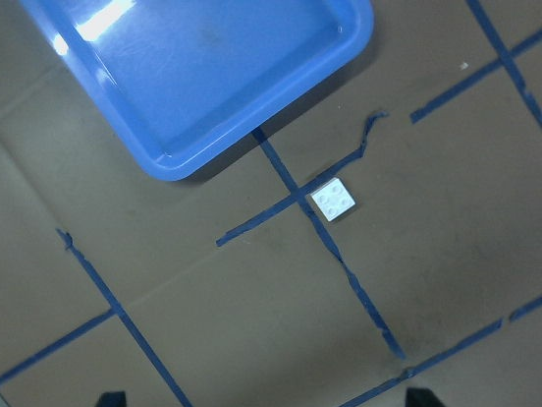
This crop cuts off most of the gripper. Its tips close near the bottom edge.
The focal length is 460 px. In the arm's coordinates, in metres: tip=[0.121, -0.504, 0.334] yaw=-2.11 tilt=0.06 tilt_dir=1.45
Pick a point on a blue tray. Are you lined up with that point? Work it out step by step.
Blue tray: pixel (183, 74)
Where the gripper would land: (259, 246)
Gap right in the image ≈ -0.075 m
Gap up in the image ≈ 0.180 m
Image right, in the arm's axes = (cos(yaw), sin(yaw)) = (cos(-2.11), sin(-2.11)) = (-0.513, -0.858)
Image up, in the arm's axes = (-sin(yaw), cos(yaw)) = (0.858, -0.513)
Move = gap right × image right + gap up × image up = -0.075 × (-0.513, -0.858) + 0.180 × (0.858, -0.513) = (0.193, -0.028) m
New position = tip + move = (0.121, -0.504) + (0.193, -0.028) = (0.314, -0.532) m
Length of the move = √(0.193² + (-0.028)²) = 0.195 m
Lined up (within 0.02 m)? 0.195 ≥ 0.02, so no
